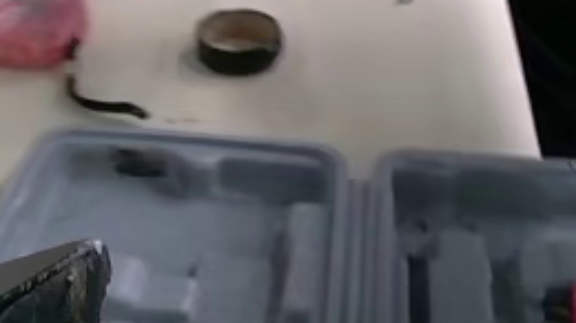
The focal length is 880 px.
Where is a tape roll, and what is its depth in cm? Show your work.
Location: (238, 40)
Endpoints: (198, 43), (282, 43)
Size in the image = 282 - 198 = 84 px
Real size ≈ 3.9 cm
Distance from the camera = focal length * real size / size in the image = 880 * 3.9 / 84 = 40.9 cm
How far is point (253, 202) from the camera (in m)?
0.31
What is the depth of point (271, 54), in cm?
39.6
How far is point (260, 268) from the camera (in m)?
0.28
